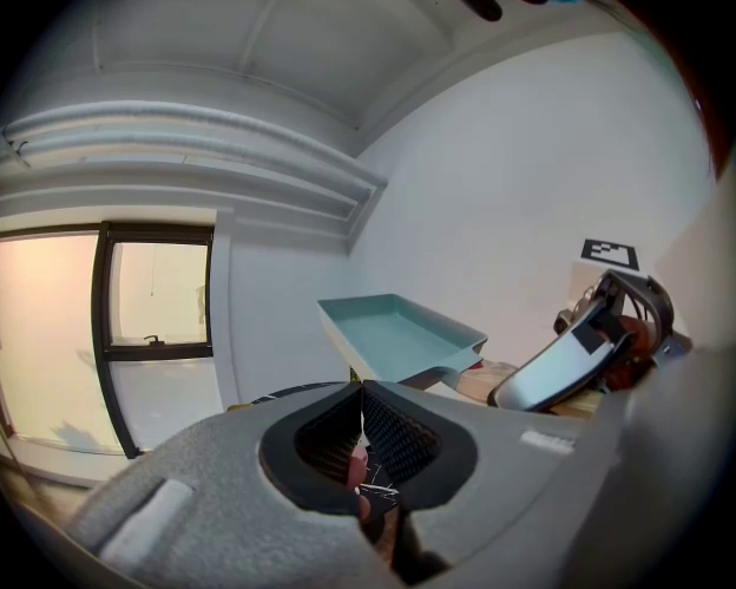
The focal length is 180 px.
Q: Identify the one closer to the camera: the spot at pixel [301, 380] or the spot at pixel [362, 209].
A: It looks like the spot at pixel [301, 380] is nearer.
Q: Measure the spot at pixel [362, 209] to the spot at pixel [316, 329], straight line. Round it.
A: Close to 105cm.
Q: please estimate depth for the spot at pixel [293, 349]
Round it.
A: About 117cm.
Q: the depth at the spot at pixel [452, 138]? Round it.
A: I'd estimate 80cm.
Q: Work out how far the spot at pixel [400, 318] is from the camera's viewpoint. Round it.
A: Roughly 32cm from the viewpoint.
